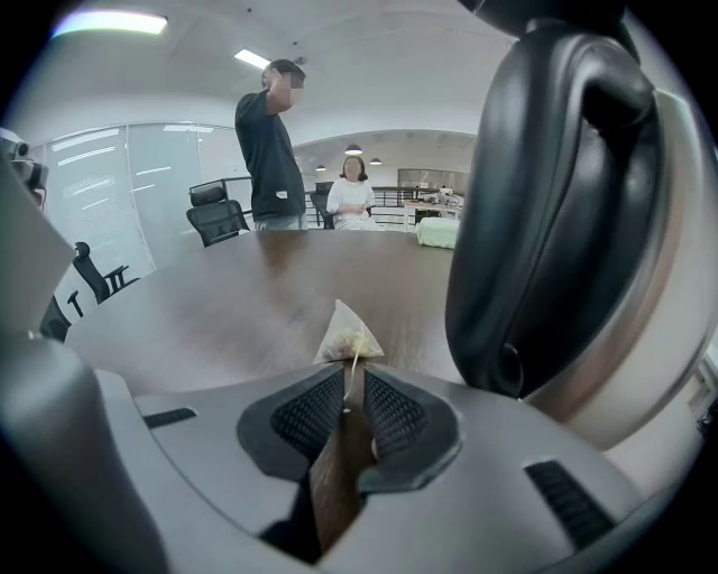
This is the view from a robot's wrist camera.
From where the picture was taken, the spot at (x=259, y=361) is about 13.8cm away.
The spot at (x=378, y=358) is at a depth of 14.6cm.
The spot at (x=394, y=330) sits 17.5cm from the camera.
Out of the spot at (x=202, y=261) and the spot at (x=307, y=359), the one further from the camera is the spot at (x=202, y=261).
The camera sees the spot at (x=439, y=295) at a depth of 22.8cm.
